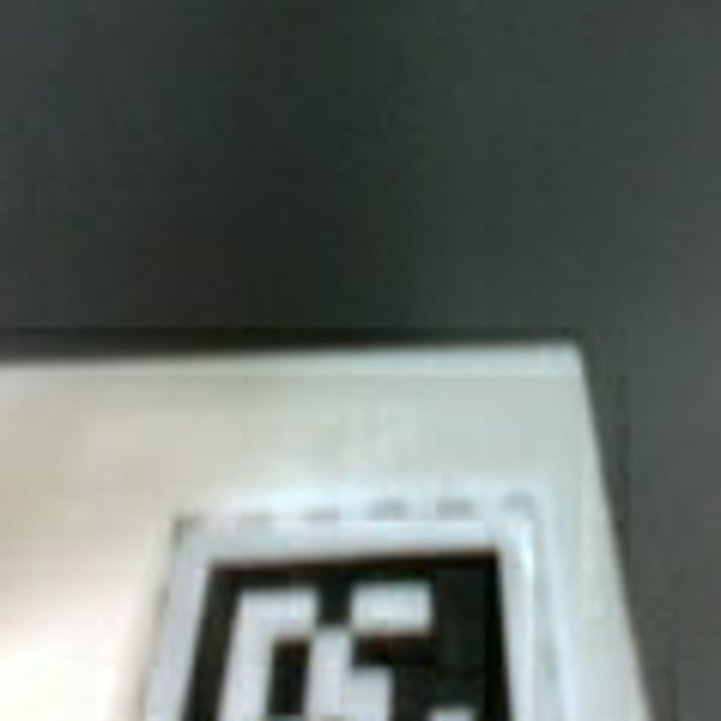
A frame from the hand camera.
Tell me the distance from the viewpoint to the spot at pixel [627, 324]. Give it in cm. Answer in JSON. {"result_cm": 13.6}
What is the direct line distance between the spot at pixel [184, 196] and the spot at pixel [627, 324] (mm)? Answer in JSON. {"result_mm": 64}
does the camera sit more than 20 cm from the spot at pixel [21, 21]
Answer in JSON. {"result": false}
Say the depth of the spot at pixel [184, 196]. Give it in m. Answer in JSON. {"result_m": 0.135}
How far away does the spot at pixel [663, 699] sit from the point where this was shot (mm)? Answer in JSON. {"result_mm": 152}
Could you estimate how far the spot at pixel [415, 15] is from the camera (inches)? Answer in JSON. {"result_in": 5.0}
